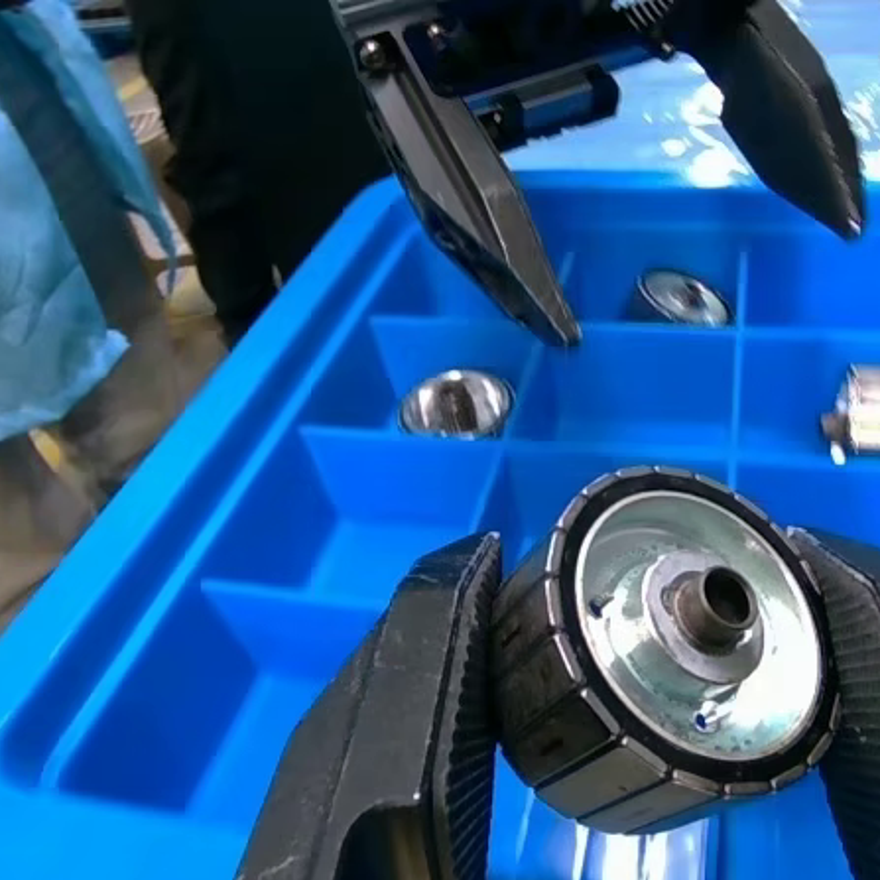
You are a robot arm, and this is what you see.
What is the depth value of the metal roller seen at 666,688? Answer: About 0.075 meters.
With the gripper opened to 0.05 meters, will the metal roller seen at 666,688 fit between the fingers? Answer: Yes.
